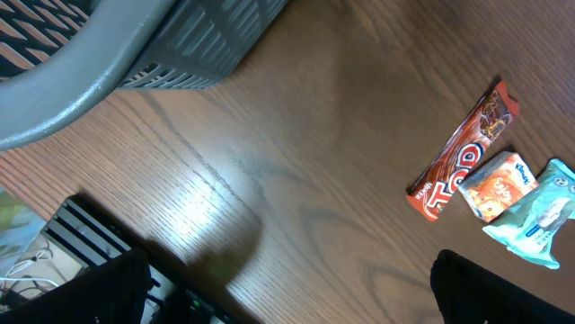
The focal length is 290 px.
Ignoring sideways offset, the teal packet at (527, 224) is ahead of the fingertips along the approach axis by two hundred millimetres.
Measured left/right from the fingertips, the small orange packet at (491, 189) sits two hundred thirty-four millimetres right.
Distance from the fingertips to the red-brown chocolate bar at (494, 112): three hundred fifty-one millimetres.
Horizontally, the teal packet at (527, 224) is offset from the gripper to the right.
